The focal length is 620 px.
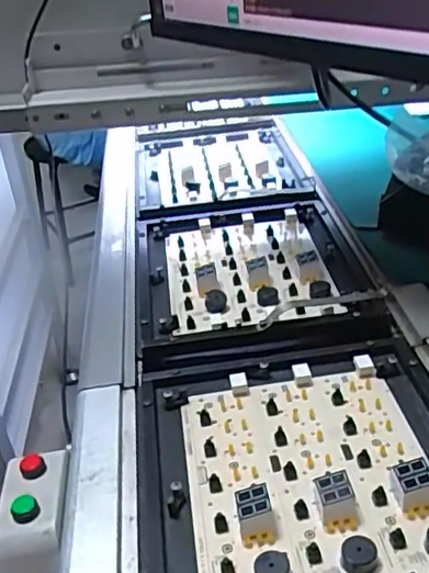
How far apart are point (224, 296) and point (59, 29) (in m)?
0.395

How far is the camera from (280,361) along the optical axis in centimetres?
52.3

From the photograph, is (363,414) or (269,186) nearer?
(363,414)

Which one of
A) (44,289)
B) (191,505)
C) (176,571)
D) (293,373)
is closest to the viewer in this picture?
(176,571)

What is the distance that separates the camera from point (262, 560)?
34.5 centimetres

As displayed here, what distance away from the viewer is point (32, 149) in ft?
6.778

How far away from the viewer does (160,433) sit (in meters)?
0.464

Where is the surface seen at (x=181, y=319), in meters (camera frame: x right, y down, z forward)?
(-0.031, 0.033, 0.591)

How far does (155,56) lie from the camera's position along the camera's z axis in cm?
78.5

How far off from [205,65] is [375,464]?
572 millimetres

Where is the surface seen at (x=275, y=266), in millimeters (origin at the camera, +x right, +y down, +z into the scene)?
(66, -21, 668)

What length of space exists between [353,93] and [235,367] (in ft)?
1.465

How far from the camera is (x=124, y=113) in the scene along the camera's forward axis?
769 mm

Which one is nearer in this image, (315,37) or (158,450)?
(158,450)

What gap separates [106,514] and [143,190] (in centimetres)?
56.1

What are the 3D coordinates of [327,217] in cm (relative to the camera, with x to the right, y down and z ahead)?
(13.9, -8.2, 77.2)

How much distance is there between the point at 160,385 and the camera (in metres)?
0.511

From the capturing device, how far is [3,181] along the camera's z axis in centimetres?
120.6

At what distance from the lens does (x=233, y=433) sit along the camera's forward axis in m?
0.460

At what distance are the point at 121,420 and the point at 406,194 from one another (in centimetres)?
38.0

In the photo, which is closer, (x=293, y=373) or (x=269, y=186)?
(x=293, y=373)

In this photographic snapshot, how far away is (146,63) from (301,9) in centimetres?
31.4

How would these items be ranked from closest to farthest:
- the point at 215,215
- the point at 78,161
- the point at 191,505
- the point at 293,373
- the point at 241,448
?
the point at 191,505
the point at 241,448
the point at 293,373
the point at 215,215
the point at 78,161
